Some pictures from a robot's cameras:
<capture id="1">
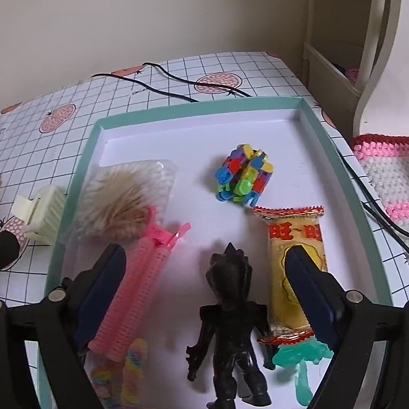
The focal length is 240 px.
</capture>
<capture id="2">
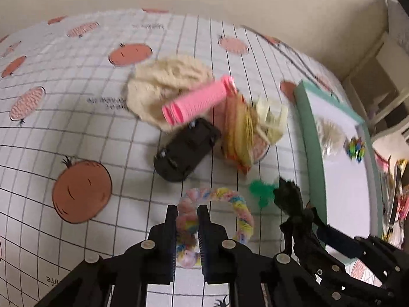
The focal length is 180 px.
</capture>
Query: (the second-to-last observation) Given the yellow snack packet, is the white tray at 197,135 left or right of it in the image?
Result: Left
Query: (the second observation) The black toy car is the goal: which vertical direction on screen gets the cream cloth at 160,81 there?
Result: Down
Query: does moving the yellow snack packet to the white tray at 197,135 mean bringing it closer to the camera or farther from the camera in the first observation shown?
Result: Farther
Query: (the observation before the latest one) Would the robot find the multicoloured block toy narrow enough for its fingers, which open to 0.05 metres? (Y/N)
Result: Y
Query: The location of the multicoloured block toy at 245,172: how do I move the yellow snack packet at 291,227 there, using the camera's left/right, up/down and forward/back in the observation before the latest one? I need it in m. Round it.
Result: 0.03 metres left, 0.04 metres up and 0.02 metres forward
